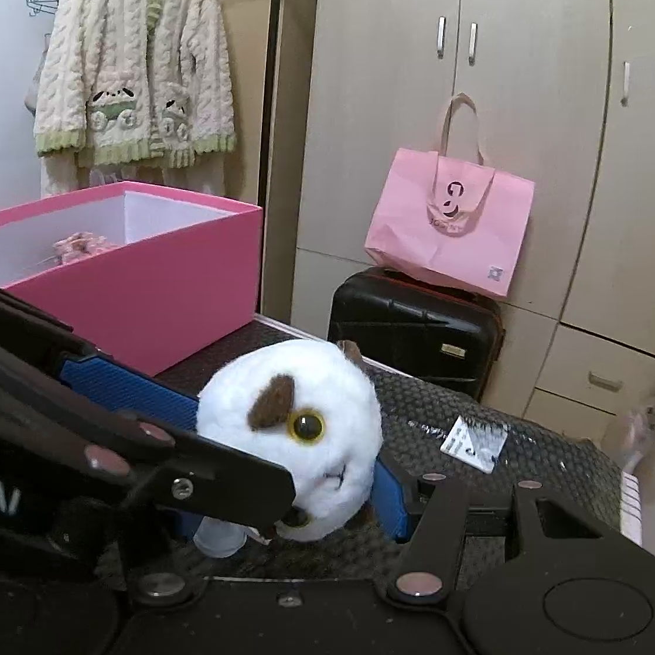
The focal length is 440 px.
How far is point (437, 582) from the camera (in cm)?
5.6
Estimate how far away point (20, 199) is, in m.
1.290
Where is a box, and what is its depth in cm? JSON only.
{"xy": [179, 285], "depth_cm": 30.9}
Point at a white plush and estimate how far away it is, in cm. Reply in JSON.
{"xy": [332, 386], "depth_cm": 12.6}
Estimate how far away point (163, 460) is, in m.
0.084
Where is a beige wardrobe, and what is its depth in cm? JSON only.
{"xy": [596, 65], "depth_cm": 58.2}
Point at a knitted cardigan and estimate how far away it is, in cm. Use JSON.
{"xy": [137, 63], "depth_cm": 83.0}
